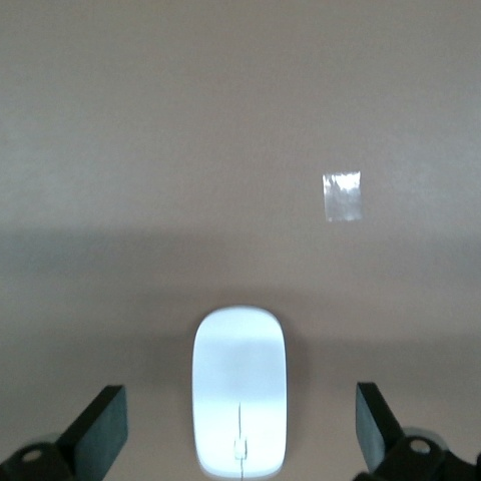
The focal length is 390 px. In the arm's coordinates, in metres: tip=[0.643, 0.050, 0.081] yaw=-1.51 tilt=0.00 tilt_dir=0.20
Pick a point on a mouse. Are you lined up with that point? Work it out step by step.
Mouse: at (238, 393)
Going straight down, the gripper lands at: (251, 333)
Gap right in the image ~ -0.009 m
Gap up in the image ~ -0.037 m
Image right, in the arm's axes = (cos(yaw), sin(yaw)) = (cos(-1.51), sin(-1.51)) = (0.061, -0.998)
Image up, in the arm's axes = (-sin(yaw), cos(yaw)) = (0.998, 0.061)
Move = gap right * image right + gap up * image up = -0.009 * (0.061, -0.998) + (-0.037) * (0.998, 0.061) = (-0.037, 0.007) m
Target = tip + move = (0.643, 0.050) + (-0.037, 0.007) = (0.606, 0.057) m
Distance to move = sqrt((-0.037)**2 + 0.007**2) = 0.038 m
Lined up (within 0.02 m)? 0.038 >= 0.02, so no
